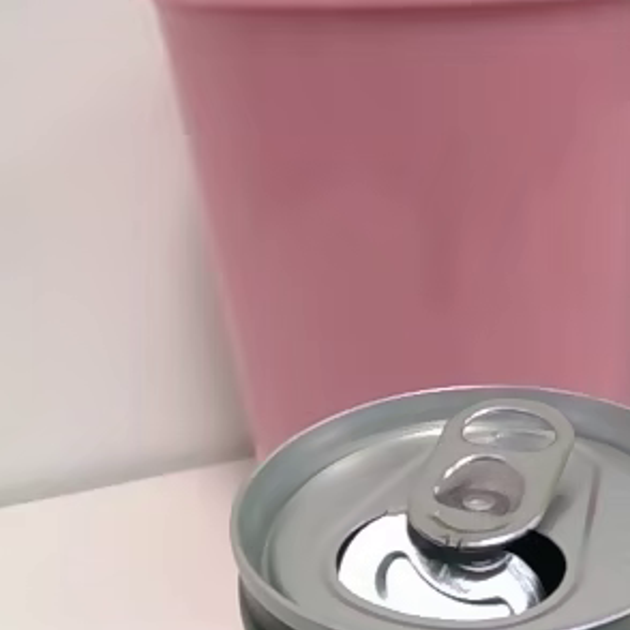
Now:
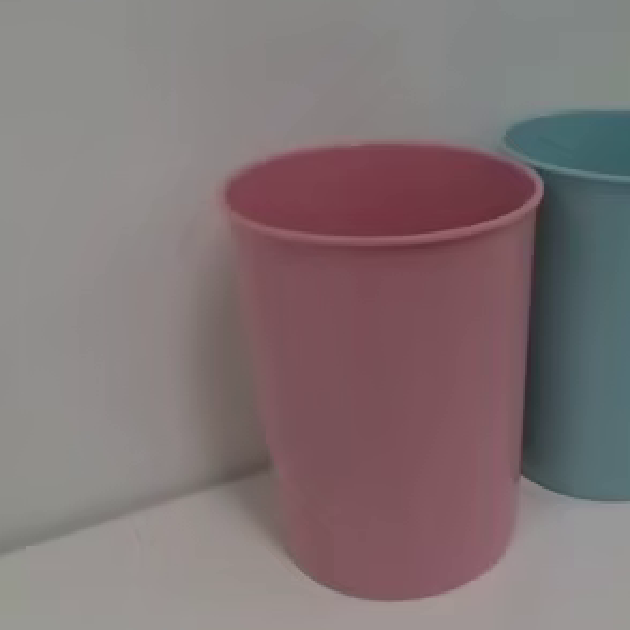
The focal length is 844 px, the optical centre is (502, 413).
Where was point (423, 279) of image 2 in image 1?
[443, 85]
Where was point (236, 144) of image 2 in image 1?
out of view
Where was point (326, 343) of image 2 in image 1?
[282, 210]
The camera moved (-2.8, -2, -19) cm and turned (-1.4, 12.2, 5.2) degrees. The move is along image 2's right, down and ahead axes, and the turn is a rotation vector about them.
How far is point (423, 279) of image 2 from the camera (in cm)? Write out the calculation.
In image 1: (443, 85)
Lens distortion: small
Corrected for the turn = (443, 85) rotated by (1.4, -12.2, -5.2) degrees = (223, 62)
Shift in y = 62 - 279 = -217 px
Pixels from centre = 62 - 413 = -351 px
Depth = (focal length × move down - pixels from centre × move ahead) / shift = (844 × (-2) - (-351) × (-19)) / (-217) = (-1688 - 6669) / (-217) = -8357 / (-217) = 38.5 cm
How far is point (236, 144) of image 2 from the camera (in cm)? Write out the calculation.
In image 1: out of view, so can't triangulate
Depth by eye ≈ 48.2 cm
